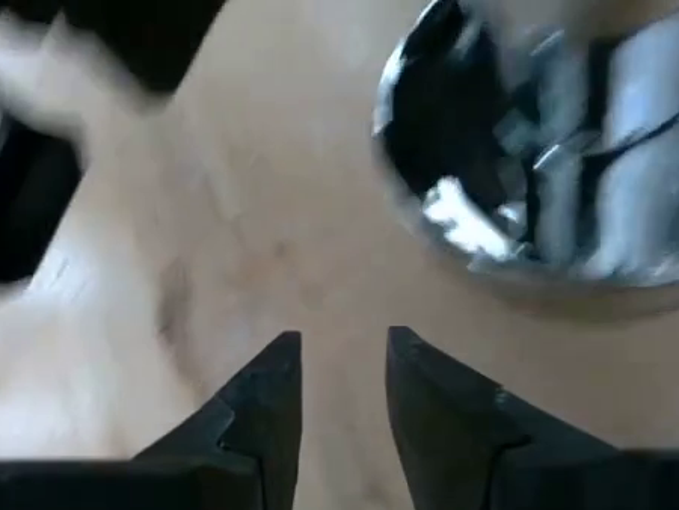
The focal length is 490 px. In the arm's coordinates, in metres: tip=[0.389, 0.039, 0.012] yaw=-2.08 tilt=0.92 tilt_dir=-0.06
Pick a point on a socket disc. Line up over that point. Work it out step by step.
Socket disc: at (601, 168)
Spot straight below the gripper: (371, 371)
Gap right in the image ≈ 0.059 m
Gap up in the image ≈ 0.038 m
Image right, in the arm's axes = (cos(yaw), sin(yaw)) = (cos(-2.08), sin(-2.08)) = (-0.487, -0.873)
Image up, in the arm's axes = (-sin(yaw), cos(yaw)) = (0.873, -0.487)
Move = gap right · image right + gap up · image up = 0.059 · (-0.487, -0.873) + 0.038 · (0.873, -0.487) = (0.004, -0.070) m
Target = tip + move = (0.389, 0.039) + (0.004, -0.070) = (0.393, -0.031) m
Length of the move = √(0.004² + (-0.070)²) = 0.070 m
Lined up before moving (within 0.02 m)? 0.070 ≥ 0.02, so no
